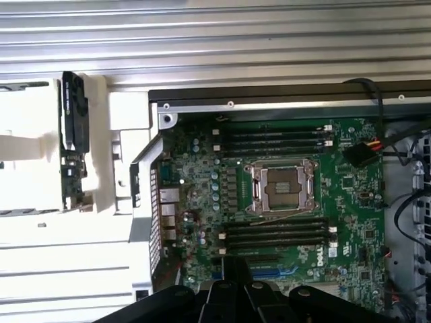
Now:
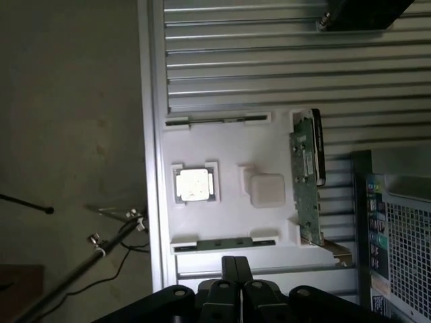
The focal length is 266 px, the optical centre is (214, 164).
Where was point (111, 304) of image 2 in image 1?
hidden
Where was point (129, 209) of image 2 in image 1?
hidden
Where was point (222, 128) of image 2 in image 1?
[14, 97]
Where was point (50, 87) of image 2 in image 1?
out of view
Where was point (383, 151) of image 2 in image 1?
hidden
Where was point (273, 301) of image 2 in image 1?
on the gripper
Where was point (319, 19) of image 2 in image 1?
out of view
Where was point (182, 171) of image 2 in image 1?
out of view
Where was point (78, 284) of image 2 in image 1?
hidden
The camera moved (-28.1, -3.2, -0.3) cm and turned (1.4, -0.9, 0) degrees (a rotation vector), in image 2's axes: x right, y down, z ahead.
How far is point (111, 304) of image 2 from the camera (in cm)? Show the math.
In image 1: hidden, so can't triangulate
Depth ≈ 122.9 cm
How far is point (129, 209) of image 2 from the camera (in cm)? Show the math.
In image 1: hidden, so can't triangulate
Depth ≈ 122.7 cm
